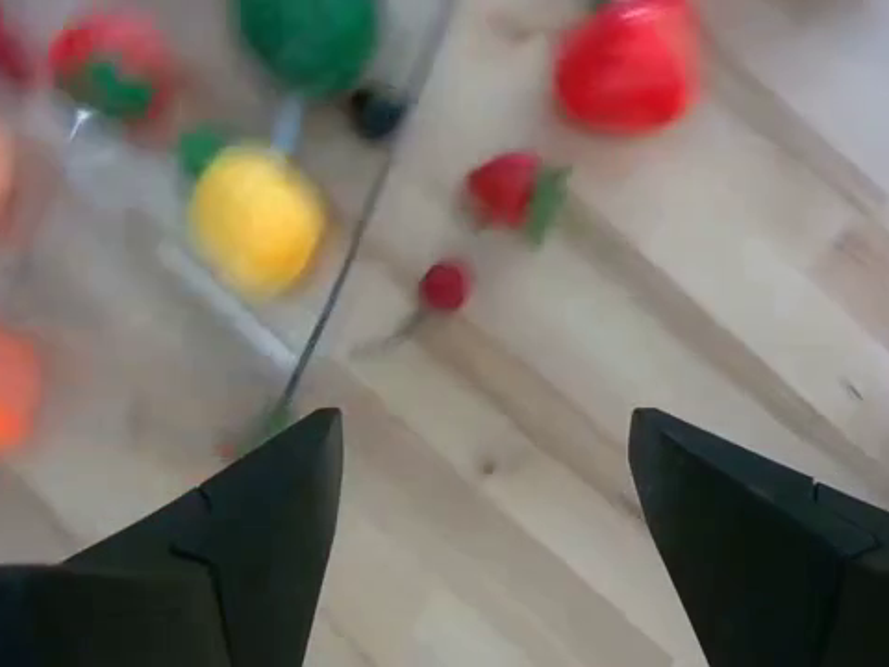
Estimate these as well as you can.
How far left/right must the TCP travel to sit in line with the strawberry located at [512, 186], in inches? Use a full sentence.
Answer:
Measured sideways from the fingers, the position of the strawberry located at [512, 186] is 0.7 inches to the right.
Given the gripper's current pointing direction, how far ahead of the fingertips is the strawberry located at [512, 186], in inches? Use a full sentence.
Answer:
For the fingertips to be even with the strawberry located at [512, 186], the arm must advance 6.5 inches.
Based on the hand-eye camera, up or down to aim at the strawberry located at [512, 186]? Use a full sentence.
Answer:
For pointing at the strawberry located at [512, 186], the required shift in the wrist image is up.
